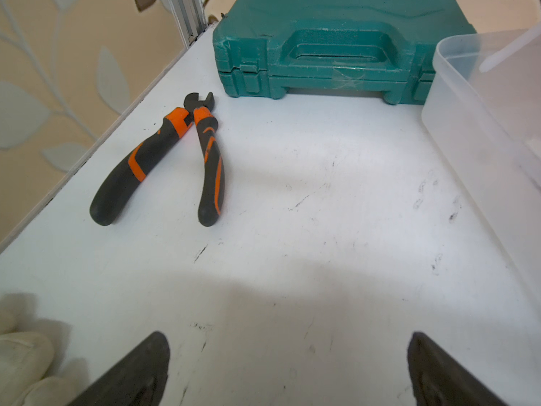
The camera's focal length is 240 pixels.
How far ahead of the fingertips is the dark green case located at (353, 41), measured along the gripper's pointing direction?
Approx. 219 mm
Lateral shift needed to align the end effector with the dark green case?
64 mm right
camera view, up or down, to get the fingers pointed at the dark green case
Up
